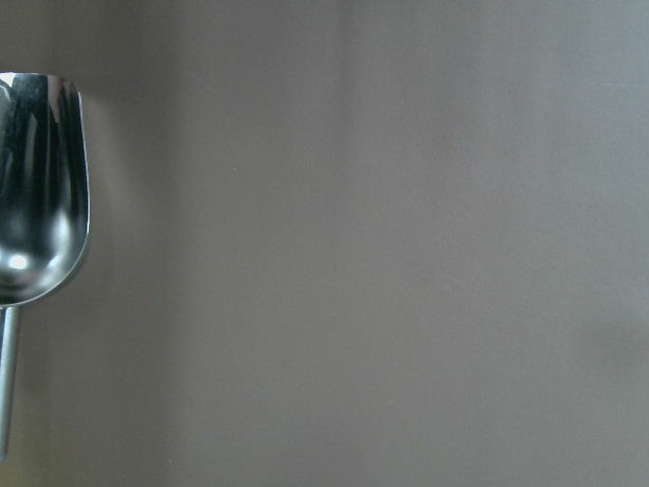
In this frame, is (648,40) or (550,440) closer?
(648,40)

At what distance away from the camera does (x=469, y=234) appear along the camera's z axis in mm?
353

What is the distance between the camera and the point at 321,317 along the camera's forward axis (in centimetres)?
35.3

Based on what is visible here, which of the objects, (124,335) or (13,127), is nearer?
(13,127)

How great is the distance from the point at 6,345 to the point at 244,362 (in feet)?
0.483

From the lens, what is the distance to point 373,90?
13.26 inches

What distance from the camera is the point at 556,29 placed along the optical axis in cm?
34.0

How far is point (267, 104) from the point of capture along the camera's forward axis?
1.093 feet

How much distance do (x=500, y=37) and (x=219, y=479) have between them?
0.375m

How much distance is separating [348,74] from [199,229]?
5.81 inches

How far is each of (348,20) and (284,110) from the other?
2.92 inches

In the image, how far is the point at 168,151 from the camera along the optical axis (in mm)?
333

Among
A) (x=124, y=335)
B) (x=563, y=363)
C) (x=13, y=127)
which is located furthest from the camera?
(x=563, y=363)

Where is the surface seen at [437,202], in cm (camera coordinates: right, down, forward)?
(8.1, -2.9, 34.9)

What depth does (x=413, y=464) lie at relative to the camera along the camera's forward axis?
371mm

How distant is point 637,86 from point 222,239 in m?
0.317

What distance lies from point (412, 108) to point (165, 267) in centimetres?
20.4

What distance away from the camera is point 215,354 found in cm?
35.1

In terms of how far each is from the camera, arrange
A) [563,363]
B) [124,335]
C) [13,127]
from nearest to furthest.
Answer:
[13,127], [124,335], [563,363]

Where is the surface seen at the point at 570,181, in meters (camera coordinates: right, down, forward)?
(0.179, -0.045, 0.354)

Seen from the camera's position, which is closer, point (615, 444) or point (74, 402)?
point (74, 402)

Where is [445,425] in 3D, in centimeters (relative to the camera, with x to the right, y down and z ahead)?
(9.1, 13.8, 36.9)

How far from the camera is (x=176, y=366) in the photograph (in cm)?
35.0
